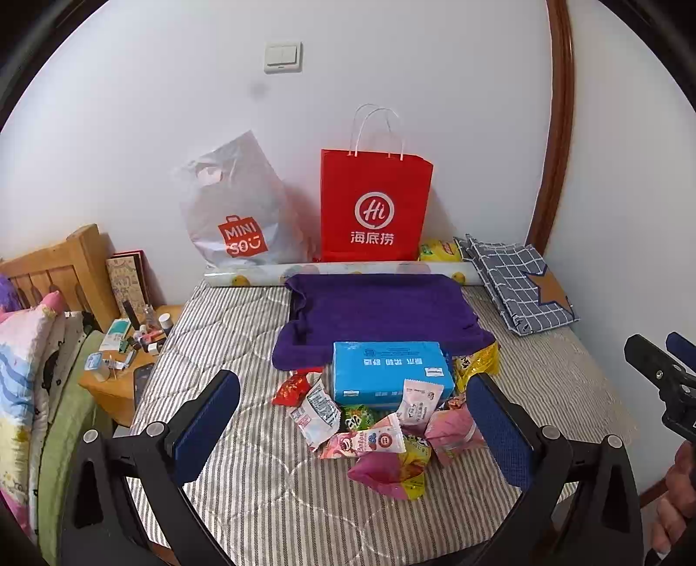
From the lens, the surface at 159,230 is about 61.5 cm away.
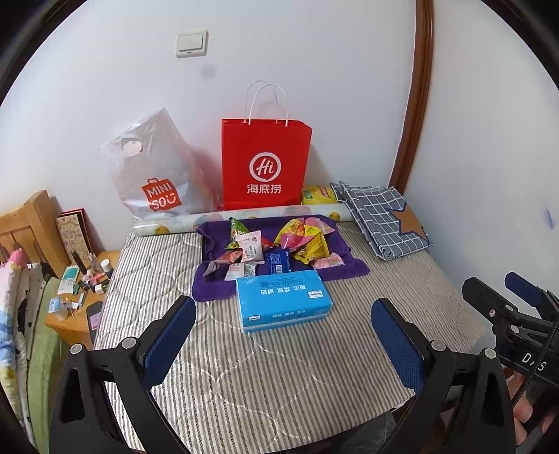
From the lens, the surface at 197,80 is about 45.1 cm away.
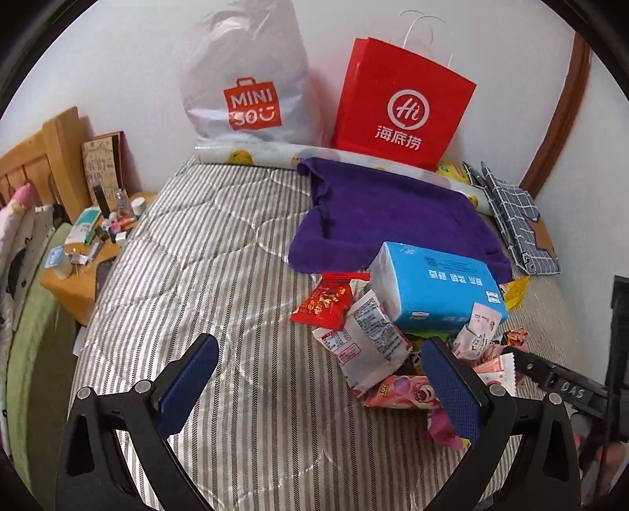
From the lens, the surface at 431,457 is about 15.5 cm away.
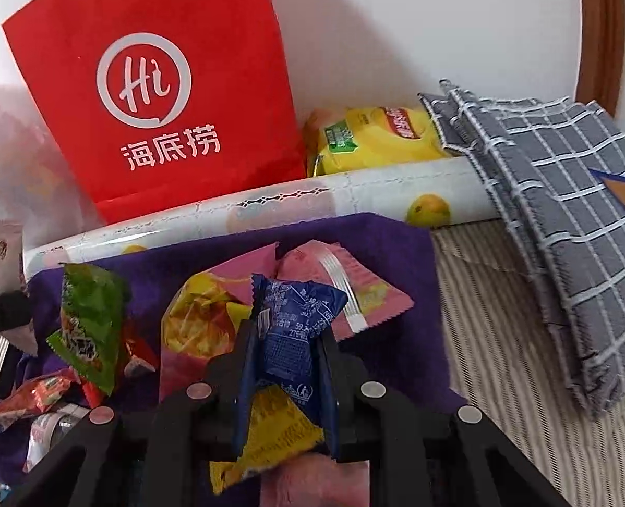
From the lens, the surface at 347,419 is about 7.3 cm away.
